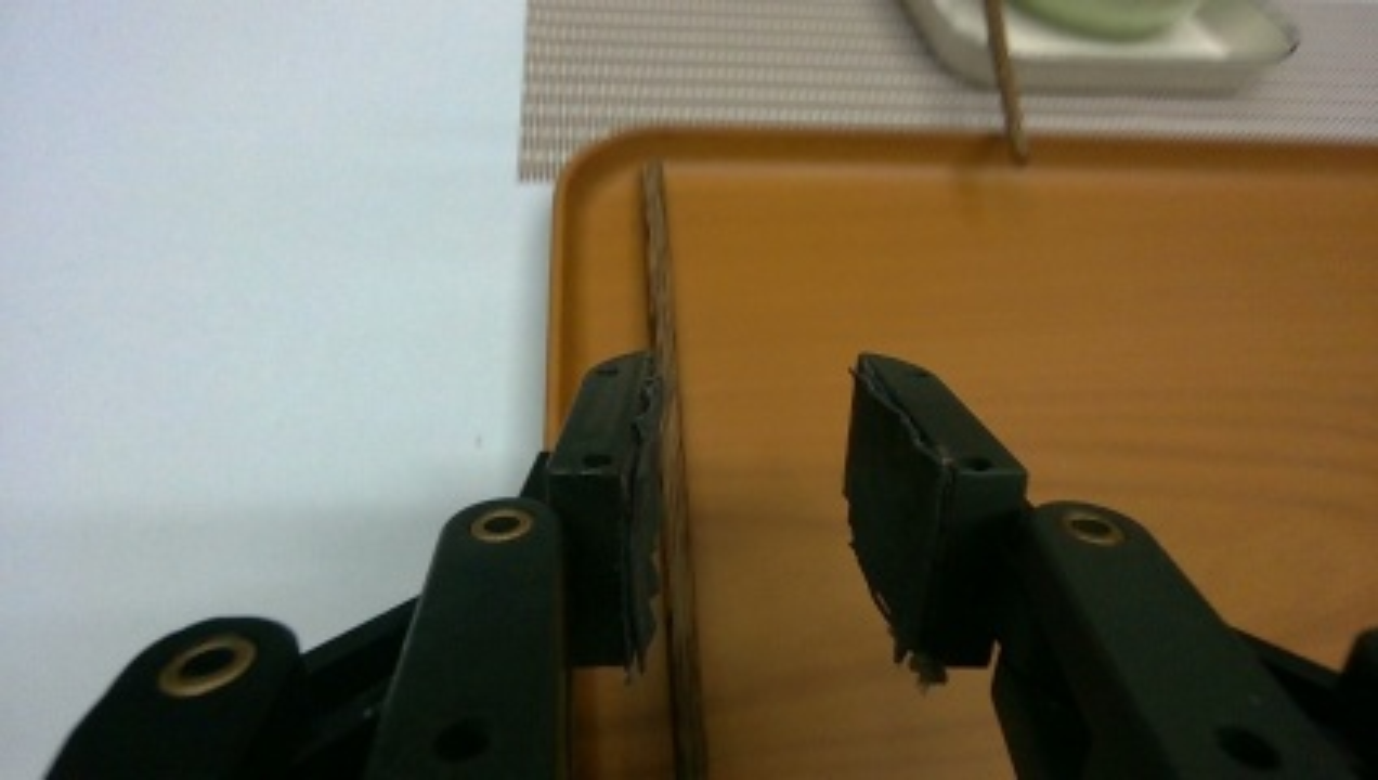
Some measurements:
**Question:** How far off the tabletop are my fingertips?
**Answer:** 4.6cm

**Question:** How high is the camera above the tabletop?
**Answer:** 14.1cm

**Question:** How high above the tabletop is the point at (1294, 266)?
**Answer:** 0.0cm

